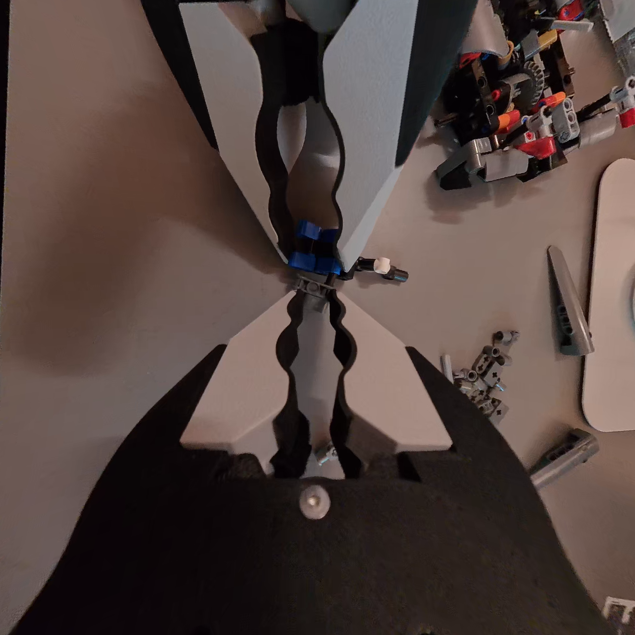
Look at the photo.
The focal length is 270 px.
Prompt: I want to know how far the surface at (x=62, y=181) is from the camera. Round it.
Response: around 0.13 m

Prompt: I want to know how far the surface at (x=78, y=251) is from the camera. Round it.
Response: around 0.14 m

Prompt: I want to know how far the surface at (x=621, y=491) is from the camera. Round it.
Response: around 0.24 m

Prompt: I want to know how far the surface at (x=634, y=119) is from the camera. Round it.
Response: around 0.15 m

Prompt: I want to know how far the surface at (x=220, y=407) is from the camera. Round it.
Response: around 0.07 m

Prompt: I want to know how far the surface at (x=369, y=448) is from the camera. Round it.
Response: around 0.07 m

